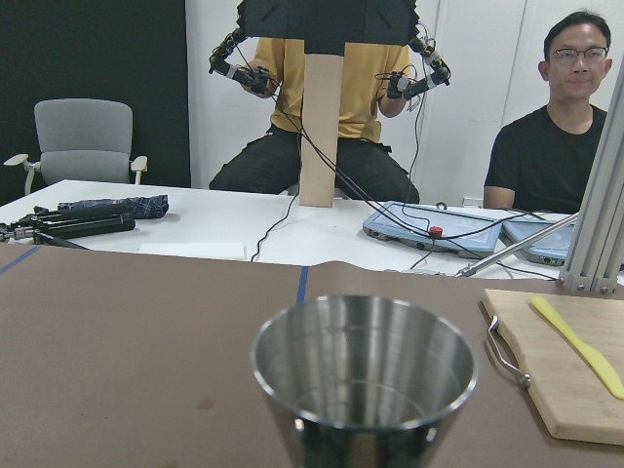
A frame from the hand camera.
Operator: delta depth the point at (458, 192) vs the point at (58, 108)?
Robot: 1.3ft.
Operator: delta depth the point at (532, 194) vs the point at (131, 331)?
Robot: 3.2ft.
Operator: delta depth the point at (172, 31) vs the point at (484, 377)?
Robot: 5.7ft.
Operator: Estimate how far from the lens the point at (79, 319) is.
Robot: 1.7ft.
